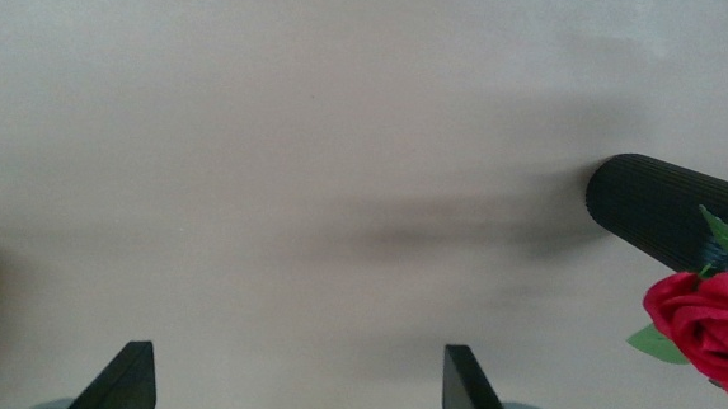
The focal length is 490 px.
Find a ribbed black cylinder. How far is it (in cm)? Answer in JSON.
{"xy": [660, 210], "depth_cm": 44.8}
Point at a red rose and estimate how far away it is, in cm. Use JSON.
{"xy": [700, 316], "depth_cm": 23.7}
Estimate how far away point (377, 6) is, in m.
0.528
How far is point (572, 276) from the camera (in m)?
0.610
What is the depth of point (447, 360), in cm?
14.4
